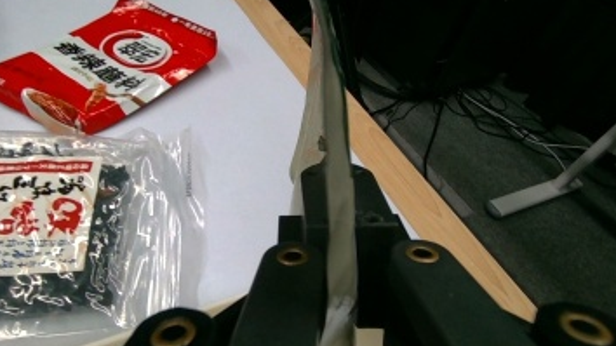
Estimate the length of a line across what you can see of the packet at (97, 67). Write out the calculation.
Actual size ≈ 21.4 cm
Edges: (11, 105), (196, 24)
Apparent size = √((196 - 11)² + (105 - 24)²) = 202 px
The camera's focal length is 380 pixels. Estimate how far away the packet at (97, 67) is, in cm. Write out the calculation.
Distance from the camera = focal length × actual size / apparent size = 380 × 21.4 / 202 = 40.3 cm
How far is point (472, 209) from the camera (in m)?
1.361
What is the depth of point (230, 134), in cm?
38.3
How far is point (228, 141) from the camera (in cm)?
37.6
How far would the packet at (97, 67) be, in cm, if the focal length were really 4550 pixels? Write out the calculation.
Distance from the camera = focal length × actual size / apparent size = 4550 × 21.4 / 202 = 482.0 cm
